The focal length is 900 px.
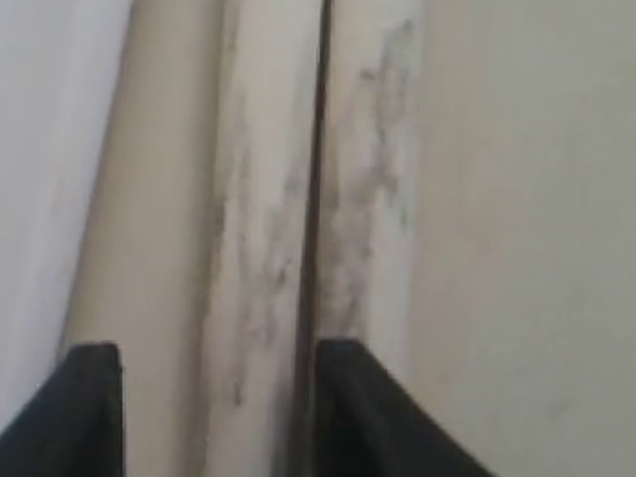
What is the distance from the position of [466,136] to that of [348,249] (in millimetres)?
26

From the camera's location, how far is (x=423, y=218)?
13.7 centimetres

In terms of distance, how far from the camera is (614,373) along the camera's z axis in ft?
0.469

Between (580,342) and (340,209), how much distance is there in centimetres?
4.3

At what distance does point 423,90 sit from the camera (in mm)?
133

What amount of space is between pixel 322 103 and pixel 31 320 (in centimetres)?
5.4

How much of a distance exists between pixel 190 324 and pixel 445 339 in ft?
0.125

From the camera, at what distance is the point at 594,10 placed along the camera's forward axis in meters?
0.134

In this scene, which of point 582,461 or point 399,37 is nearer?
point 399,37

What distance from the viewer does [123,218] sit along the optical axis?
133 millimetres

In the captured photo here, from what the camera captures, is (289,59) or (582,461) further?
(582,461)

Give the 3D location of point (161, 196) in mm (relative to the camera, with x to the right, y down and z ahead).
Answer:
(-23, -6, 133)

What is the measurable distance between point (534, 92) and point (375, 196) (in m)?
0.029

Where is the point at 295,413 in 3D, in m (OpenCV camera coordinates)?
(-0.003, 0.024, 0.129)

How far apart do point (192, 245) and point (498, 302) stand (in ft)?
0.152

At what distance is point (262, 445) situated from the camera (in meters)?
0.127

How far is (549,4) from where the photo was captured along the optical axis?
0.436 feet

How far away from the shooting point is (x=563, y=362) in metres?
0.142

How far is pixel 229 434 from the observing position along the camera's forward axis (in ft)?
0.418

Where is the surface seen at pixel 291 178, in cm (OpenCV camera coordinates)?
(-0.4, -0.8, 12.4)
